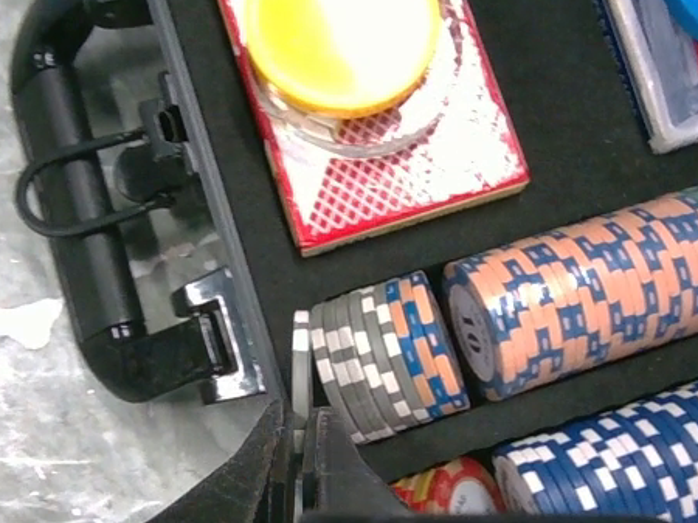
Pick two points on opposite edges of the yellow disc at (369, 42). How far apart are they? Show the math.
Real size ≈ 4.7 cm
Endpoints: (247, 42), (436, 42)
Size in pixels = 436 − 247 = 189 px
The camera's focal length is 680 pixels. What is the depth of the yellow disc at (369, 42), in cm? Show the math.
Distance from the camera = focal length × real size / size in pixels = 680 × 4.7 / 189 = 16.9 cm
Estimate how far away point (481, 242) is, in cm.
18.6
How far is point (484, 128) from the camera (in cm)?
18.1
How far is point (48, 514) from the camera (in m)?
0.222
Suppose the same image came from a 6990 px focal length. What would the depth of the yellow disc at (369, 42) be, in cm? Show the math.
Distance from the camera = focal length × real size / size in pixels = 6990 × 4.7 / 189 = 173.8 cm
